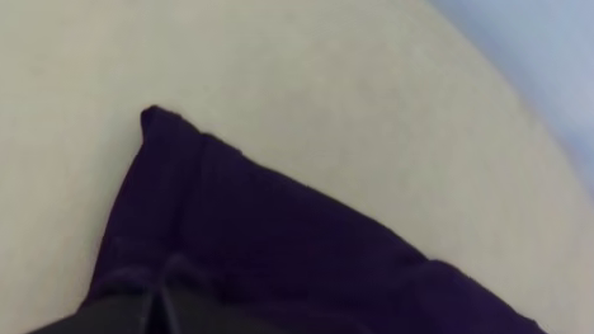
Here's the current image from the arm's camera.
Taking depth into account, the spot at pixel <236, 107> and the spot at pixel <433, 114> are 18 cm apart.
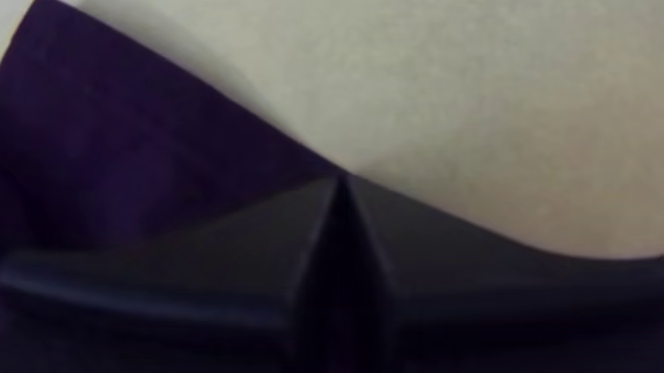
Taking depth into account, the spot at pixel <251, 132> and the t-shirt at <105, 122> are 4 cm apart.
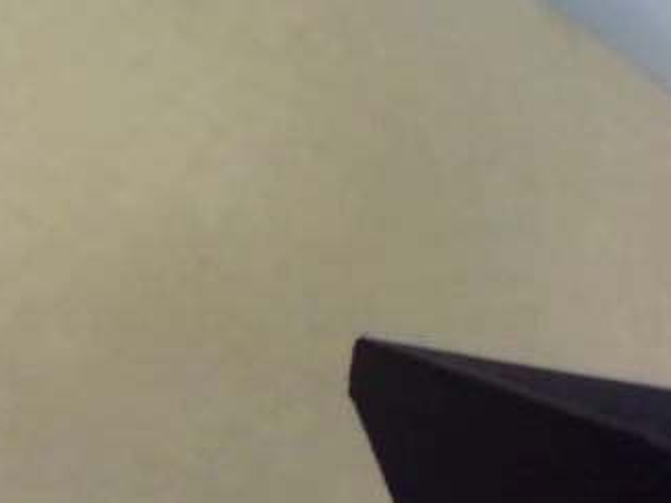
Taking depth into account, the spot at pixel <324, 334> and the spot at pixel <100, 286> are 11 cm apart.
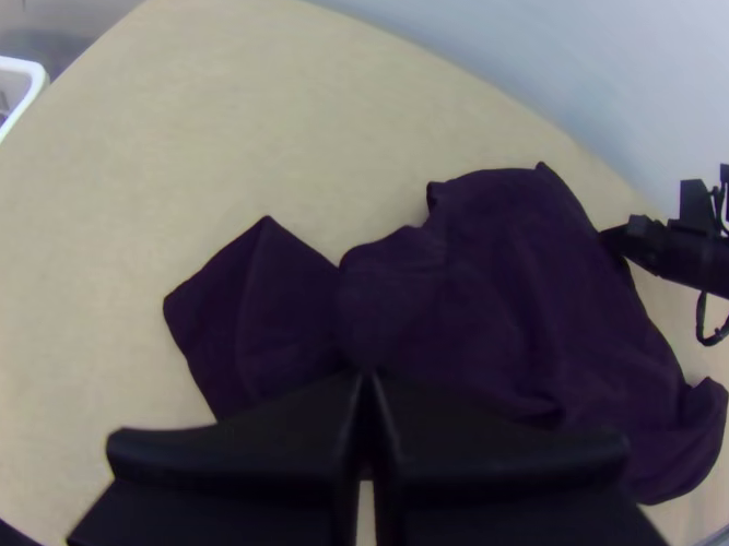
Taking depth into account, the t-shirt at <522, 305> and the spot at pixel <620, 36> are 37 cm apart.
